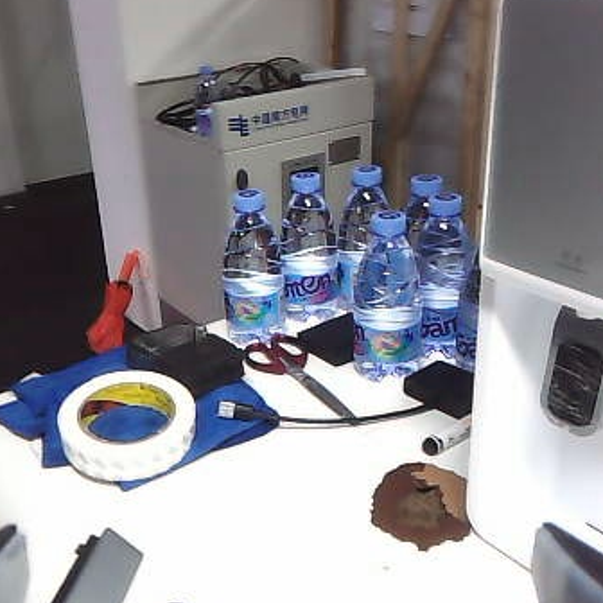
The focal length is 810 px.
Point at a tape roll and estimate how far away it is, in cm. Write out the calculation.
Position in the image: (103, 458)
Edges: (60, 427), (194, 427)
Apparent size = 194 − 60 = 134 px
Real size ≈ 11.3 cm
Distance = focal length × real size / apparent size = 810 × 11.3 / 134 = 68.3 cm
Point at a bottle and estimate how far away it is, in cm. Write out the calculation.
Position in the image: (386, 295)
Edges: (387, 210), (387, 374)
Apparent size = 374 − 210 = 164 px
Real size ≈ 16.7 cm
Distance = focal length × real size / apparent size = 810 × 16.7 / 164 = 82.5 cm
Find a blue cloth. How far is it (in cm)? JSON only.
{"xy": [31, 417], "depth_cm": 78.1}
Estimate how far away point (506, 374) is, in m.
0.55
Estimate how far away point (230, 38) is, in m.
2.43
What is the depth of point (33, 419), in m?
0.78
